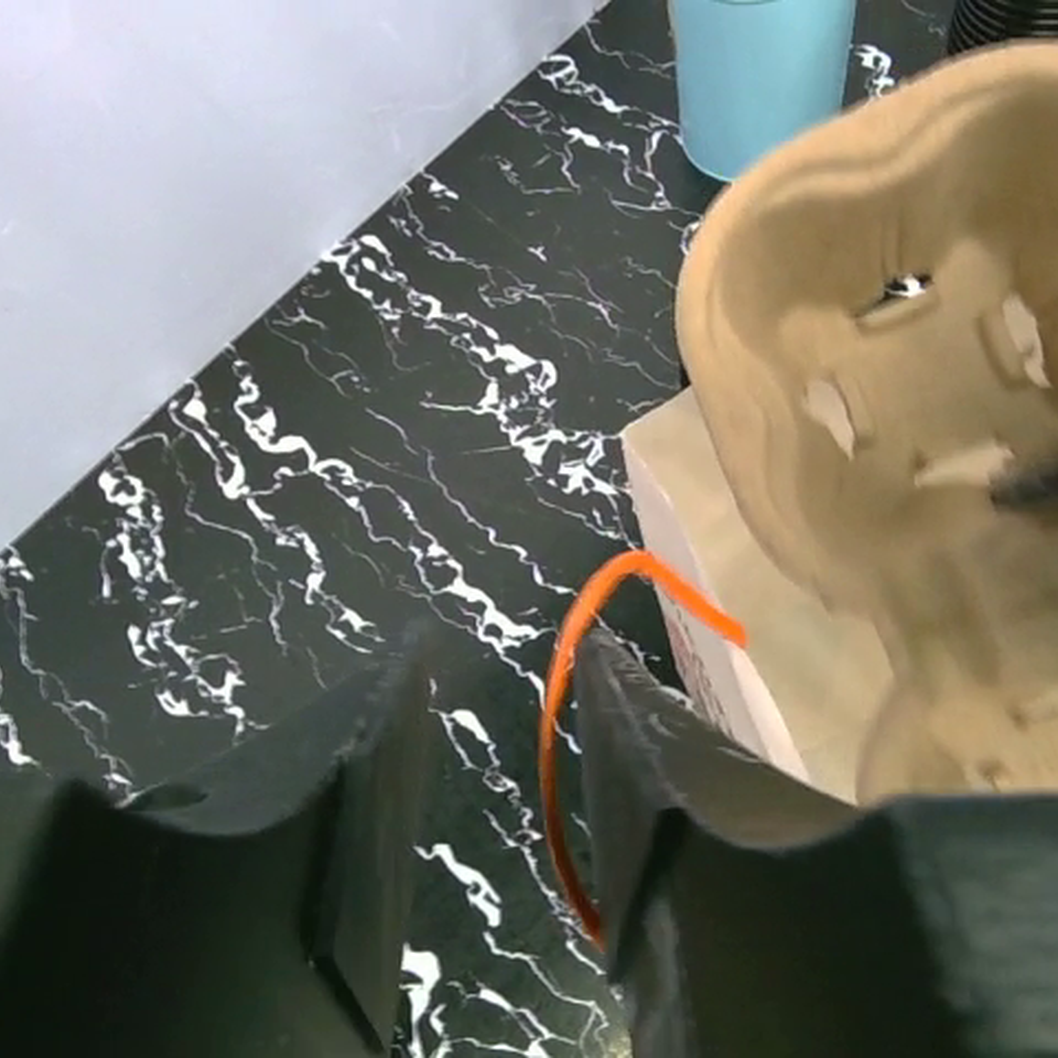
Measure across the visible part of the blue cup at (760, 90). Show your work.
Physical size ≈ 10.0 cm
Edge pixels: (679, 90), (843, 90)
Apparent size = 843 - 679 = 164 px
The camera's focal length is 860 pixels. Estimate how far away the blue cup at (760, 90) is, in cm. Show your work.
Depth = focal length * physical size / apparent size = 860 * 10.0 / 164 = 52.4 cm
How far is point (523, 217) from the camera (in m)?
0.61
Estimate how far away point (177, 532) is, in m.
0.58
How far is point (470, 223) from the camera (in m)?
0.62
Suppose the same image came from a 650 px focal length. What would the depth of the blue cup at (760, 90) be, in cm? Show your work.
Depth = focal length * physical size / apparent size = 650 * 10.0 / 164 = 39.6 cm
